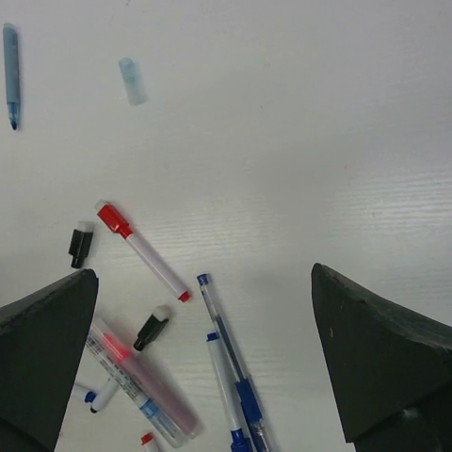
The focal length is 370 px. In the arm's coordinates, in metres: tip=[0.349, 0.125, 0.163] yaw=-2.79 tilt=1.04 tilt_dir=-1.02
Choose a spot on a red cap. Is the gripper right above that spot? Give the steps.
Red cap: at (107, 212)
Going straight down, the gripper lands at: (267, 277)
Error right in the image ~ -0.128 m
Error up in the image ~ 0.055 m
Image right, in the arm's axes = (cos(yaw), sin(yaw)) = (cos(-2.79), sin(-2.79)) = (-0.939, -0.344)
Image up, in the arm's axes = (-sin(yaw), cos(yaw)) = (0.344, -0.939)
Move = error right * image right + error up * image up = -0.128 * (-0.939, -0.344) + 0.055 * (0.344, -0.939) = (0.139, -0.008) m
Target = tip + move = (0.349, 0.125) + (0.139, -0.008) = (0.488, 0.117) m
Length of the move = sqrt(0.139**2 + (-0.008)**2) = 0.139 m
Lined up (within 0.02 m)? 0.139 >= 0.02, so no
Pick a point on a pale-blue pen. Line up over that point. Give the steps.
Pale-blue pen: at (9, 33)
Going straight down, the gripper lands at: (267, 277)
Error right in the image ~ -0.245 m
Error up in the image ~ 0.242 m
Image right, in the arm's axes = (cos(yaw), sin(yaw)) = (cos(-2.79), sin(-2.79)) = (-0.939, -0.344)
Image up, in the arm's axes = (-sin(yaw), cos(yaw)) = (0.344, -0.939)
Move = error right * image right + error up * image up = -0.245 * (-0.939, -0.344) + 0.242 * (0.344, -0.939) = (0.313, -0.143) m
Target = tip + move = (0.349, 0.125) + (0.313, -0.143) = (0.662, -0.018) m
Length of the move = sqrt(0.313**2 + (-0.143)**2) = 0.344 m
Lined up before moving (within 0.02 m)? 0.344 >= 0.02, so no
